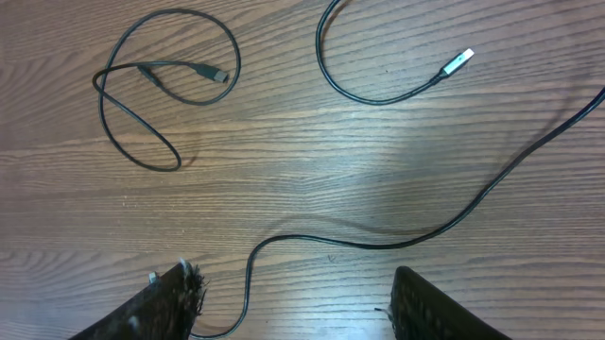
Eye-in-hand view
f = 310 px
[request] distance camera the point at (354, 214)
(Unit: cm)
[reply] 33.5 cm
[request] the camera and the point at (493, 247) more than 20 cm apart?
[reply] yes
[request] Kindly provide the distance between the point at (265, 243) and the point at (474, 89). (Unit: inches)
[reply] 10.9 in
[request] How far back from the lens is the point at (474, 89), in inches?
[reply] 11.4 in
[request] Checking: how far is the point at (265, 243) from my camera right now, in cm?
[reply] 36.7 cm
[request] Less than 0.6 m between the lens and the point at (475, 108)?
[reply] yes
